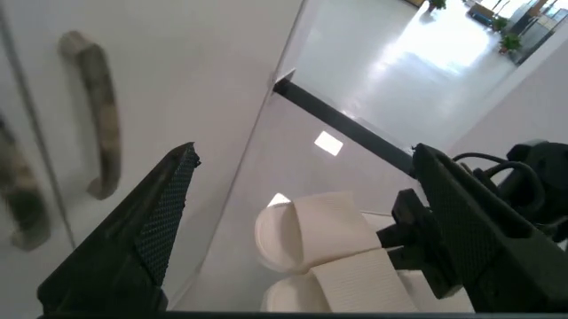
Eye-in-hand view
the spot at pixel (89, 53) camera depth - 5 inches
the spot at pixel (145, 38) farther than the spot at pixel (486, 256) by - 3 inches
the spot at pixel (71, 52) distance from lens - 5 inches
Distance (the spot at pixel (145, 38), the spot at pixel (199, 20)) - 2 inches
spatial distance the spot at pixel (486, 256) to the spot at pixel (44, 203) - 7 inches
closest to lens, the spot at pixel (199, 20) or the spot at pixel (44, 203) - The spot at pixel (44, 203)
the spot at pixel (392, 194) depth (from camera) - 55 inches
